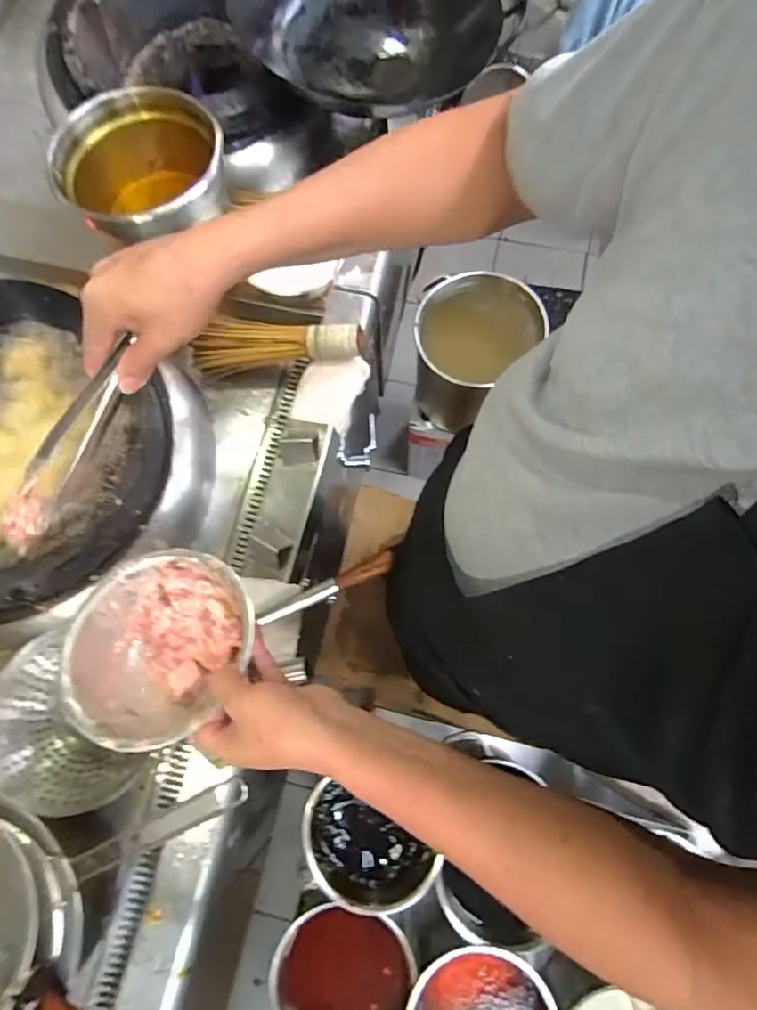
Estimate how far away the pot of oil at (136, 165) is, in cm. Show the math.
Edges: (47, 165), (224, 165)
Real size ≈ 25.1 cm
Apparent size = 224 - 47 = 177 px
Focal length ≈ 540 px
Distance = focal length * real size / apparent size = 540 * 25.1 / 177 = 76.6 cm
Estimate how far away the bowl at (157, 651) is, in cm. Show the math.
Edges: (159, 552), (157, 749)
Real size ≈ 18.1 cm
Apparent size = sqrt((159 - 157)^2 + (749 - 552)^2) = 197 px
Distance = focal length * real size / apparent size = 540 * 18.1 / 197 = 49.6 cm
